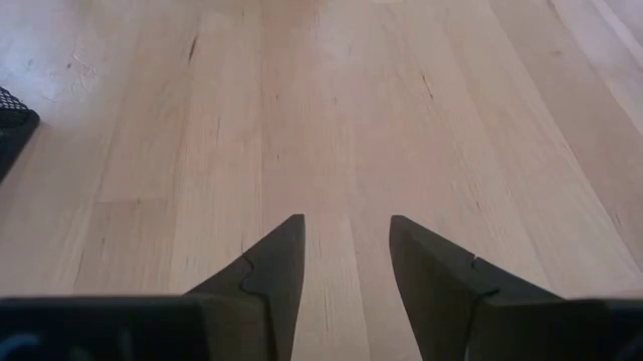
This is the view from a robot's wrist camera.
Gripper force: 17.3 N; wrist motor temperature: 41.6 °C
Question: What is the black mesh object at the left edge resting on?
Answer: It is resting on the light wooden surface.

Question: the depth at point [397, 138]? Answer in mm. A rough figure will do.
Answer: Roughly 201 mm.

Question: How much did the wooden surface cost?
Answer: I can't tell what it cost from a photo.

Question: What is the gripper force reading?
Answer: The gripper force reading is 17.3 N.

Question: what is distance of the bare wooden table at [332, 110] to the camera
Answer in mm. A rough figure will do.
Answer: 213 mm, roughly.

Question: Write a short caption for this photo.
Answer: A dark two-fingered gripper hovers over a mostly empty, pale wooden surface.

